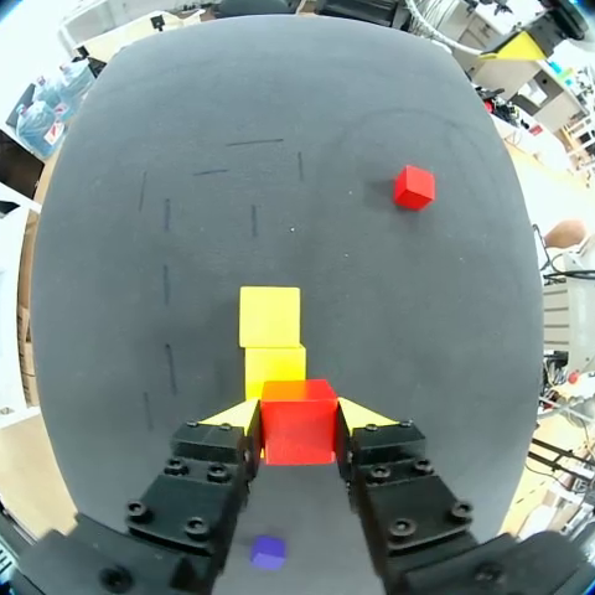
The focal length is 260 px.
how far away is the red cube at pixel column 414, row 191 from the yellow cube at pixel column 268, row 309
Measure in cm. No need to be exact.
=> 18 cm
What's the camera depth reading for the yellow cube at pixel column 268, row 309, in cm? No need to be exact.
=> 13 cm
How wide does the yellow cube at pixel column 268, row 309 measure, in cm? No need to be exact.
=> 3 cm
What's the distance to the red cube at pixel column 414, row 191 from the camera position, in cm? No need to be exact.
=> 20 cm
